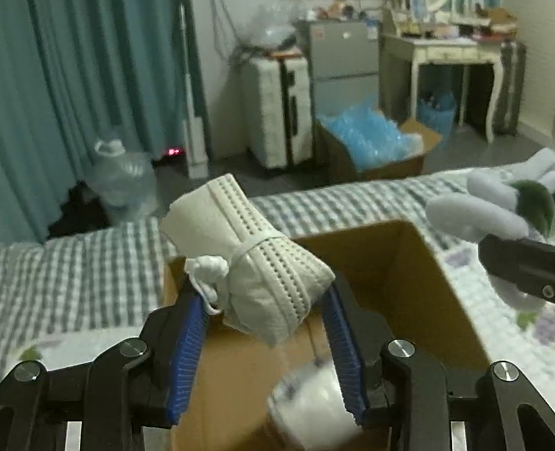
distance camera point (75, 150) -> 6.1 feet
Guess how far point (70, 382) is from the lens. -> 0.2 feet
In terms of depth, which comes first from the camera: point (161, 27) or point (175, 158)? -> Point (161, 27)
